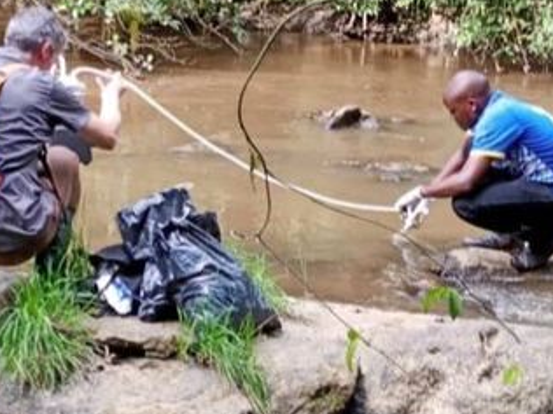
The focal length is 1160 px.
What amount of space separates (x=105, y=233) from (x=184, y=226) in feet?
7.17

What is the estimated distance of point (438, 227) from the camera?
6648 millimetres

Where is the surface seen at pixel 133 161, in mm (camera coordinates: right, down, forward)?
(-986, -314, 8009)

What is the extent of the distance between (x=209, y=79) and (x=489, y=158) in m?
6.79

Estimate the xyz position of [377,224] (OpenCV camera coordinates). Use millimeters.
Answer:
(535, 93, 6220)

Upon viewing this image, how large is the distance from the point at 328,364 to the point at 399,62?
10.3 metres

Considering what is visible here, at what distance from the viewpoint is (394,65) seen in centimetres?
1365

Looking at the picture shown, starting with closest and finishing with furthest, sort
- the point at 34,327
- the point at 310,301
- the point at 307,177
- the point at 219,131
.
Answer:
1. the point at 34,327
2. the point at 310,301
3. the point at 307,177
4. the point at 219,131

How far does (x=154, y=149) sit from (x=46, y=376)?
15.7 feet

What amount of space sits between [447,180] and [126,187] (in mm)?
2440

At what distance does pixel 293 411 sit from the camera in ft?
12.5

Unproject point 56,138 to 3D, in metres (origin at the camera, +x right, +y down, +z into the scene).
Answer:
(-0.80, -0.25, 4.20)

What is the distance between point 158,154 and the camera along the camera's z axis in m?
8.23

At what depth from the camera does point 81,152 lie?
4.35 meters

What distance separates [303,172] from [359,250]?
198 centimetres

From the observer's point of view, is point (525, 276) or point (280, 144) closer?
point (525, 276)

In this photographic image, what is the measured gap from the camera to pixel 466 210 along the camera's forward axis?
572 centimetres

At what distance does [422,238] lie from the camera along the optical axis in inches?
251

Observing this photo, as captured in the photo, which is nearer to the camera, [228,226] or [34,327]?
[34,327]

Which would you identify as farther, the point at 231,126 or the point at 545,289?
the point at 231,126

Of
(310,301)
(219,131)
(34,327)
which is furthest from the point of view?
(219,131)

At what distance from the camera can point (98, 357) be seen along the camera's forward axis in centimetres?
387

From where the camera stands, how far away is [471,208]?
569 cm
